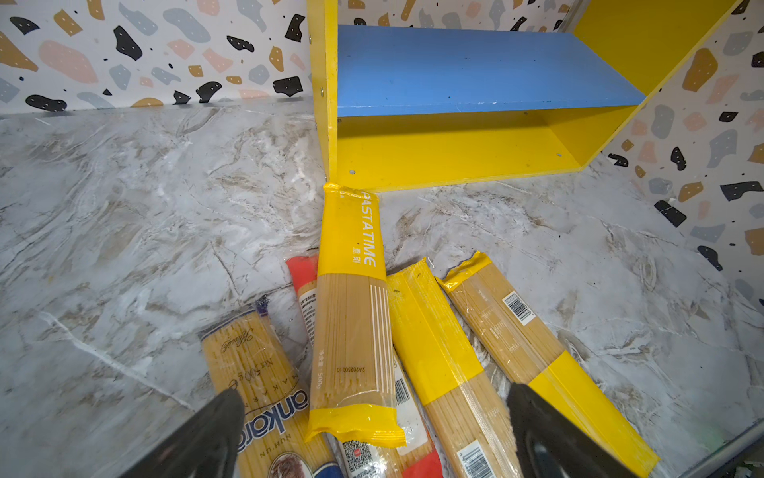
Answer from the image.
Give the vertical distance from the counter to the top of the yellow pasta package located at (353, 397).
5.9 centimeters
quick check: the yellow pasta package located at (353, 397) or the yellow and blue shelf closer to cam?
the yellow pasta package
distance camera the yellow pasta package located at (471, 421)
27.8 centimeters
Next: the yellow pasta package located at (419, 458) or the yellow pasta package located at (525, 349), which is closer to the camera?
the yellow pasta package located at (419, 458)
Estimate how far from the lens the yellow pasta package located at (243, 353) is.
27.6 centimeters
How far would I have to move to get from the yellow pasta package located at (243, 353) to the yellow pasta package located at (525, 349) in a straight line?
32.0 centimeters
